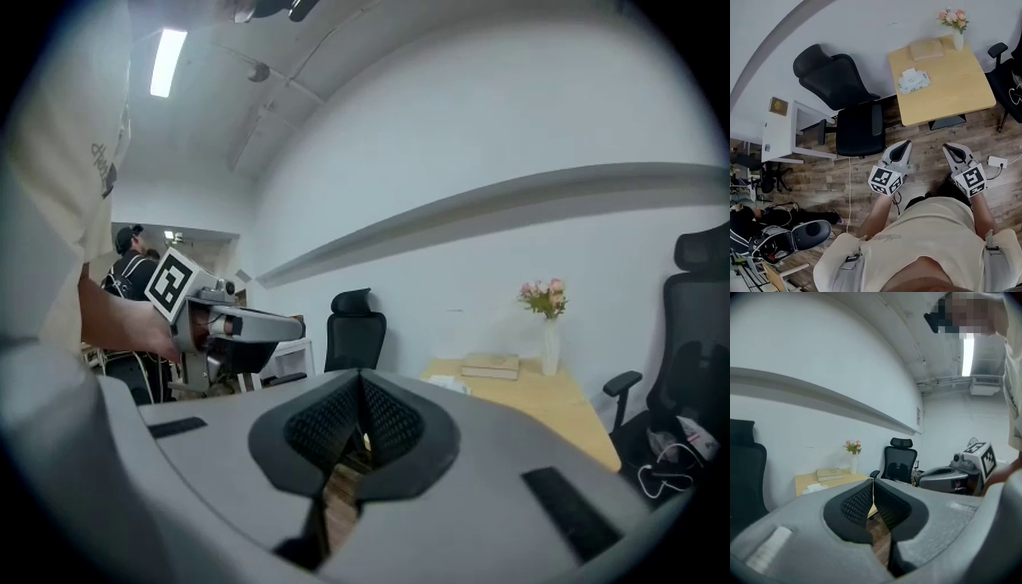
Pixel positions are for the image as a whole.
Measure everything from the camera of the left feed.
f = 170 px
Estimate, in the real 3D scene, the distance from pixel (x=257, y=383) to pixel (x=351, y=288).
3.4 ft

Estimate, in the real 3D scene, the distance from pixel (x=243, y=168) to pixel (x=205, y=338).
10.3 ft

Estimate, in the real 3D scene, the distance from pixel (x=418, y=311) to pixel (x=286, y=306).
5.0 ft

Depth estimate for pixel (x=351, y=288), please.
4.1 ft

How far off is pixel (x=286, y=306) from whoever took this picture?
6.2 ft

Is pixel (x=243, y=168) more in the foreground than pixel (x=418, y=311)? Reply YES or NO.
NO

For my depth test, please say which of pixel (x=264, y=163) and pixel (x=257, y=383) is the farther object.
Pixel (x=264, y=163)

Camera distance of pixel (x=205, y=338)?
0.5 ft

